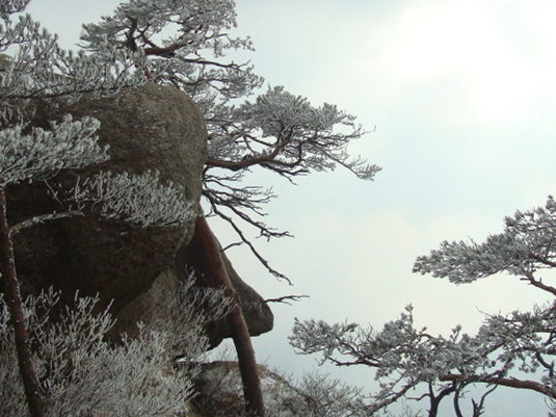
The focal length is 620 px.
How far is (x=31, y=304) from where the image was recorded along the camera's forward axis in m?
9.27

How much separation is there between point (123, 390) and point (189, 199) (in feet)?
10.8

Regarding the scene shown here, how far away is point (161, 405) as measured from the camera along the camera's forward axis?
8985 millimetres

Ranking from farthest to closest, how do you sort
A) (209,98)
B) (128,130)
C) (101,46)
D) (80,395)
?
(209,98)
(101,46)
(128,130)
(80,395)

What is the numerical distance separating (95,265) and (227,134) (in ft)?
21.6

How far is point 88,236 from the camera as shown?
377 inches

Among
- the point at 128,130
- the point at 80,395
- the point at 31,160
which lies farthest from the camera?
the point at 128,130

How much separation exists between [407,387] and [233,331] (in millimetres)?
5418

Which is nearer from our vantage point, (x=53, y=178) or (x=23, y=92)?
(x=23, y=92)

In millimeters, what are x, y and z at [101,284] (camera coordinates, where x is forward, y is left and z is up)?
(9892, 2808, -1202)

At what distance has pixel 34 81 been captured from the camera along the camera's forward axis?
760cm

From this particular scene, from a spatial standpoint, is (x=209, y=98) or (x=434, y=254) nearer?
(x=434, y=254)

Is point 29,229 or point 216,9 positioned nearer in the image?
point 29,229

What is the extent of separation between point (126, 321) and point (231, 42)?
687 centimetres

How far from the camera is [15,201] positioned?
361 inches

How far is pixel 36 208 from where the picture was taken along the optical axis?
9.21m

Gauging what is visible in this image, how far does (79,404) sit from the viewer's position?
8.55m

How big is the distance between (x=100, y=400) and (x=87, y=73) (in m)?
4.51

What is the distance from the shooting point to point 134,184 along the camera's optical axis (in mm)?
8953

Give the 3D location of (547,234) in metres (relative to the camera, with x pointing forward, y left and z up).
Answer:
(10.98, -4.76, -0.46)

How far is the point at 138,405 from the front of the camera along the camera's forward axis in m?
8.88

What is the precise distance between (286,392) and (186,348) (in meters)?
2.82

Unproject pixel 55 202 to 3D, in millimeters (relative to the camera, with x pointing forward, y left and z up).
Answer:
(9219, 3301, 95)
